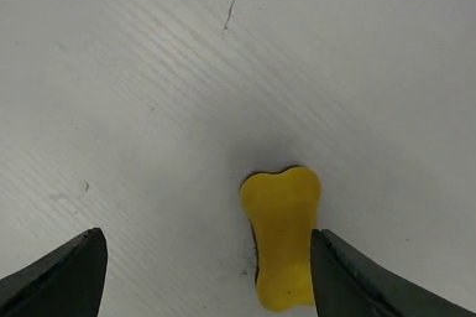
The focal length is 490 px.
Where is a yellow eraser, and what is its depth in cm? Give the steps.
Position in the image: (281, 235)
Opposite edges: (277, 173), (301, 305)
Apparent size = sqrt((301 - 277)**2 + (305 - 173)**2) = 134 px
Actual size ~ 6.8 cm
Depth = focal length * actual size / apparent size = 490 * 6.8 / 134 = 24.9 cm
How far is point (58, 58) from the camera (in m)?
0.247
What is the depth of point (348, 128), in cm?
25.0
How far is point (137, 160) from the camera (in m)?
0.254
